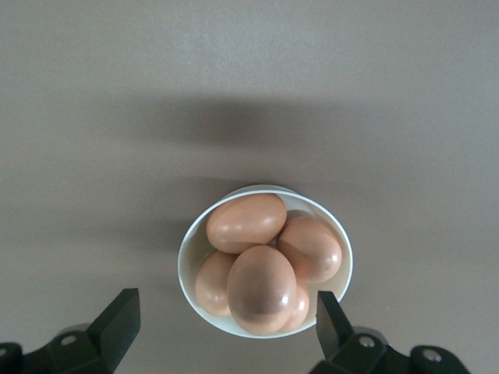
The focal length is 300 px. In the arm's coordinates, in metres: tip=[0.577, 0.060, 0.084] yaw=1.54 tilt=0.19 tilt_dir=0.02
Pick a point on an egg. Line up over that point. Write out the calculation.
Egg: at (261, 289)
Where the gripper would land: (232, 278)
Gap right in the image: about 0.017 m
Gap up in the image: about -0.002 m
Image right, in the arm's axes = (cos(yaw), sin(yaw)) = (cos(1.54), sin(1.54)) = (0.031, 1.000)
Image up, in the arm's axes = (-sin(yaw), cos(yaw)) = (-1.000, 0.031)
Move = gap right * image right + gap up * image up = 0.017 * (0.031, 1.000) + (-0.002) * (-1.000, 0.031) = (0.003, 0.017) m
Target = tip + move = (0.577, 0.060) + (0.003, 0.017) = (0.580, 0.077) m
Length of the move = sqrt(0.003^2 + 0.017^2) = 0.017 m
Already lined up (within 0.02 m)? 0.017 < 0.02, so yes
